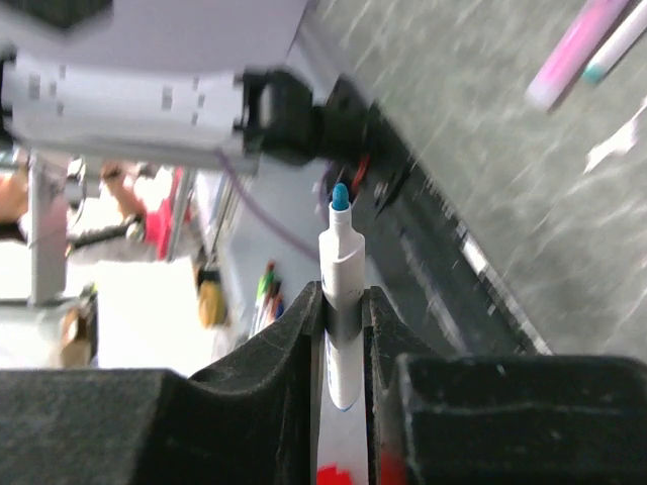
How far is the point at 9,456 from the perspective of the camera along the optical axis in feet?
0.109

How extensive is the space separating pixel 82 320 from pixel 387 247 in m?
2.974

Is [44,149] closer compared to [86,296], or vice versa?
[44,149]

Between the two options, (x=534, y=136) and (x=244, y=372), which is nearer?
(x=244, y=372)

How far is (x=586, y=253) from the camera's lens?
27.3 cm

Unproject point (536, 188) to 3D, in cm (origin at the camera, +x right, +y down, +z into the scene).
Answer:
(15.7, -4.0, 30.9)

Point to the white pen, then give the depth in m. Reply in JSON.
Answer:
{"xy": [341, 268], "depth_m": 0.133}

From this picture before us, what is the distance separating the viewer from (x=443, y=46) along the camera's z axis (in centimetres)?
40.4

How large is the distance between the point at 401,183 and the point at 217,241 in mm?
693

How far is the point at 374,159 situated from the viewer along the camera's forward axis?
485 millimetres

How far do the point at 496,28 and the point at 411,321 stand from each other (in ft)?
0.883

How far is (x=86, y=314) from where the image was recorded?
2.954 meters

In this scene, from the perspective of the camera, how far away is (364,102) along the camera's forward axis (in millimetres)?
518

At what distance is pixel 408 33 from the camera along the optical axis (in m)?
0.451

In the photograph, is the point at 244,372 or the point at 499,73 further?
the point at 499,73

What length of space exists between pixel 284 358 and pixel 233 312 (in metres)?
0.862

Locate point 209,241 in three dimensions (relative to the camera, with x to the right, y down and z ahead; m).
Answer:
(-0.278, -0.001, 1.114)

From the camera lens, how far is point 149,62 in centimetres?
67.0
